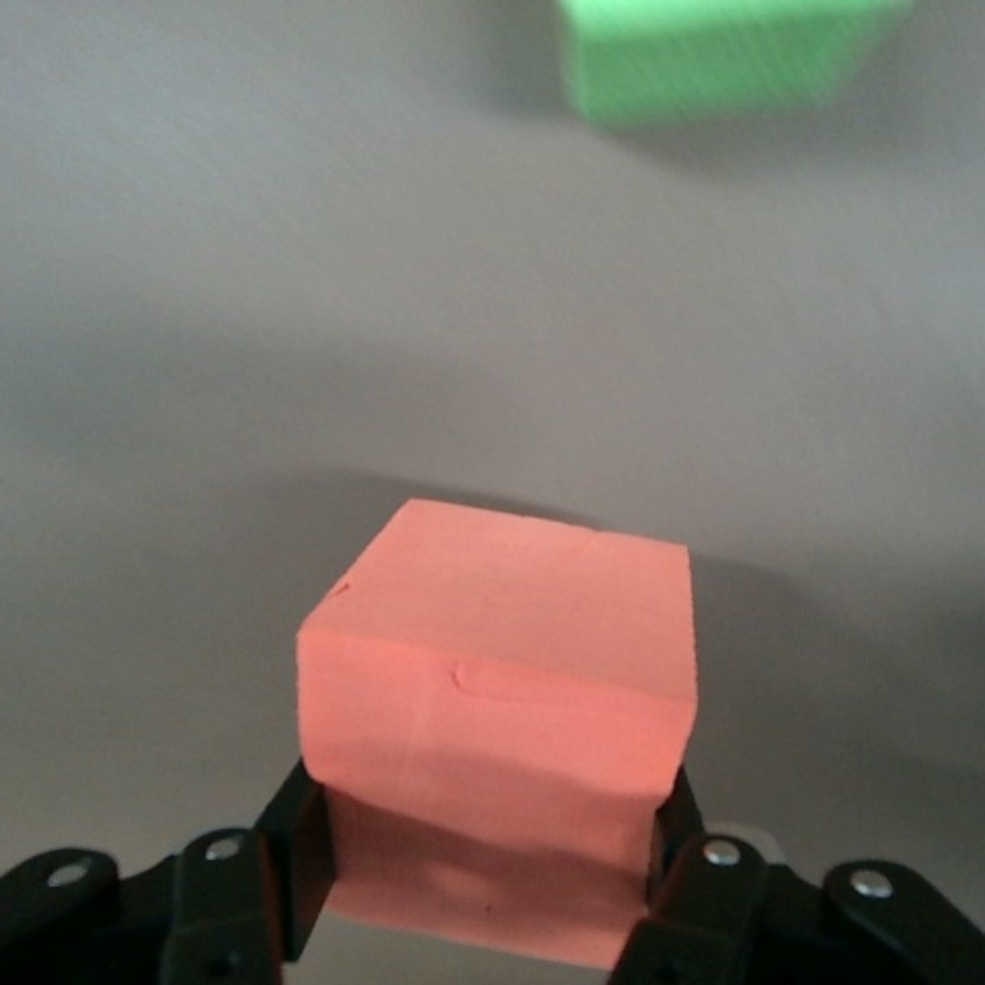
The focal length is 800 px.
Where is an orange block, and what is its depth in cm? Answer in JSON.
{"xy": [499, 665], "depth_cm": 11.6}
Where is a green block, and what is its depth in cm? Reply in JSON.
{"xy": [645, 60], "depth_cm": 16.2}
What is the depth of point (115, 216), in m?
0.213
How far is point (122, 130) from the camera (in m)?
0.209
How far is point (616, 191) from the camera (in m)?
0.203
